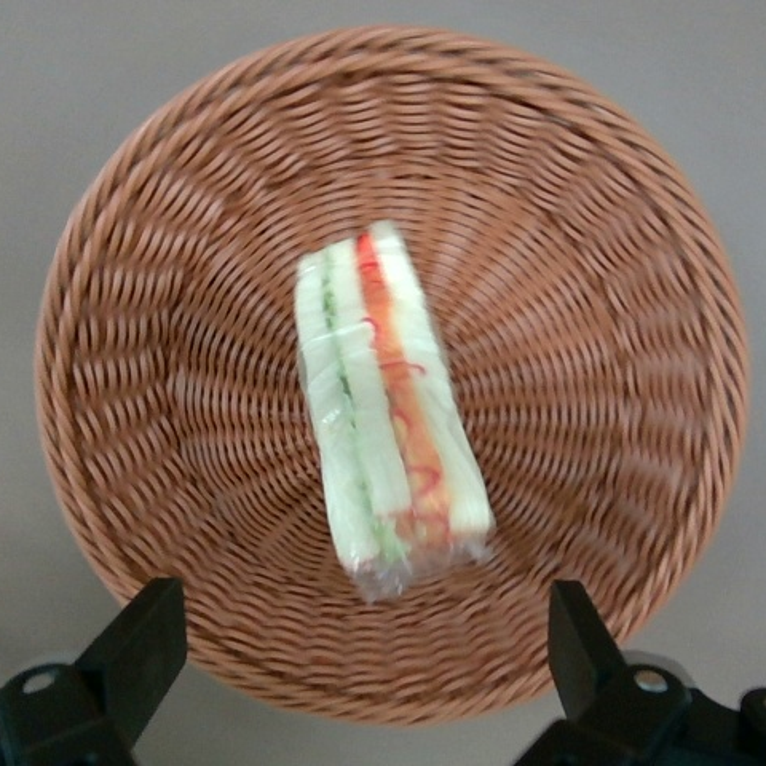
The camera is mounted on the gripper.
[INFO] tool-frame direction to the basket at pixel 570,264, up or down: Up
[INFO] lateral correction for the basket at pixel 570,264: Right
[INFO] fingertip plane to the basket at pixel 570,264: 14 cm
